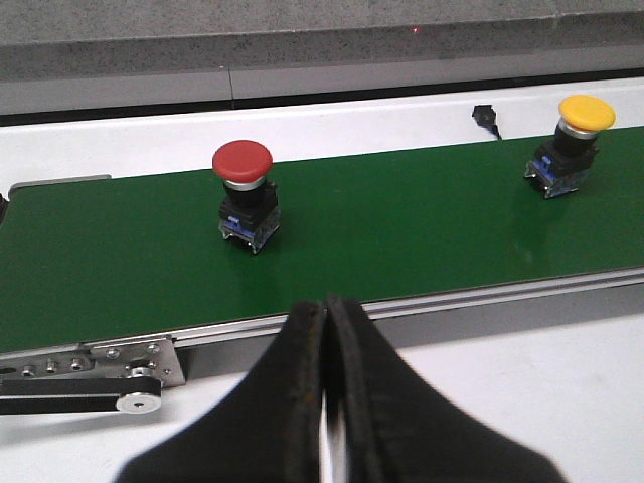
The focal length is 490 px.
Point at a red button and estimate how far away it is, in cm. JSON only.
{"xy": [239, 161], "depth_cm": 30.2}
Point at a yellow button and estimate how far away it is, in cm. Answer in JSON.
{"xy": [587, 113], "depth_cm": 34.0}
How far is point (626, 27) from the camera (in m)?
0.581
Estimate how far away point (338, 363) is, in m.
0.097
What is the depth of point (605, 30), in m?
0.581
